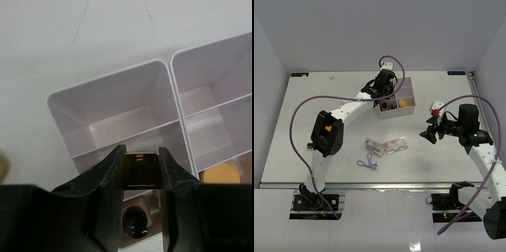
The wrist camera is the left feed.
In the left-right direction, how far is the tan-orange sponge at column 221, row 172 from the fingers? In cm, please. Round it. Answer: Right: 8cm
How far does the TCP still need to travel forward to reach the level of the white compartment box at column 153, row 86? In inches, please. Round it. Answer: 3in
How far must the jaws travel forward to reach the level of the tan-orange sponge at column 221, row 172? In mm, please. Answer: 15mm
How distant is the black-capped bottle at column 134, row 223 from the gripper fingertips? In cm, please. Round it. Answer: 7cm
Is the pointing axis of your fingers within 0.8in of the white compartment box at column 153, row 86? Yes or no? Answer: Yes
